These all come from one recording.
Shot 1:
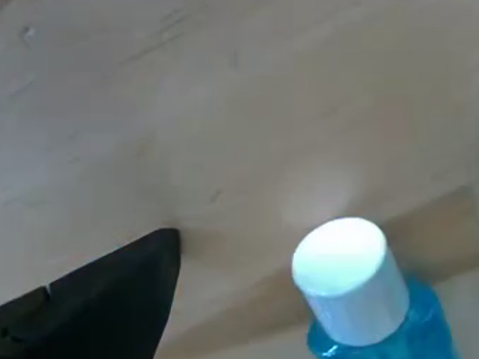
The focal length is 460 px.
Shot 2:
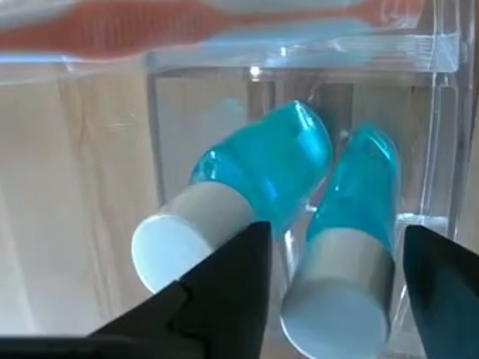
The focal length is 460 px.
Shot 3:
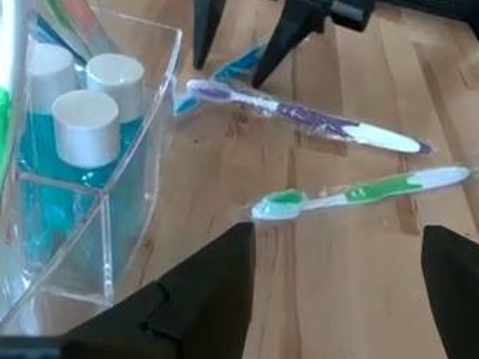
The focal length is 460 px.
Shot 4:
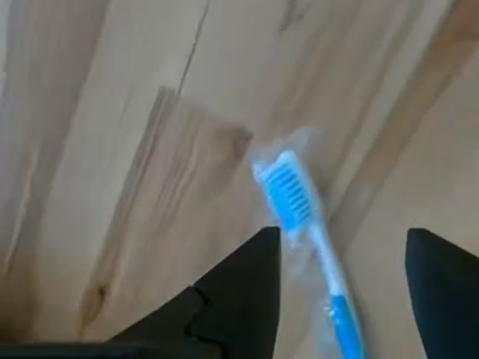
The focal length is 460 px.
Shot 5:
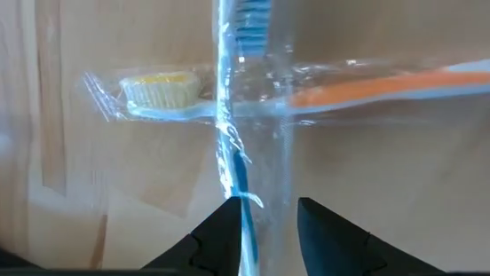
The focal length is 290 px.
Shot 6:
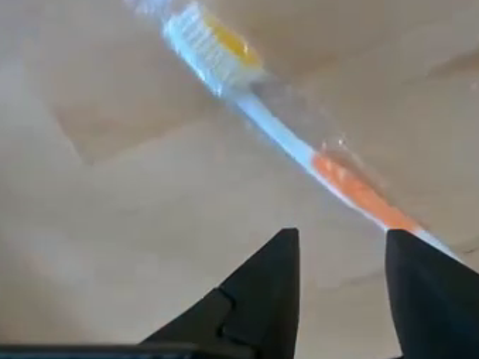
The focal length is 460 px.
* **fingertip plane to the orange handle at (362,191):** 7cm
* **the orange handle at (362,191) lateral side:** right
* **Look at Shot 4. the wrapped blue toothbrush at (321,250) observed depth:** 20cm
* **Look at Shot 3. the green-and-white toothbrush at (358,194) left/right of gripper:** right
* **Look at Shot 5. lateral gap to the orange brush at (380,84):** 4cm to the right
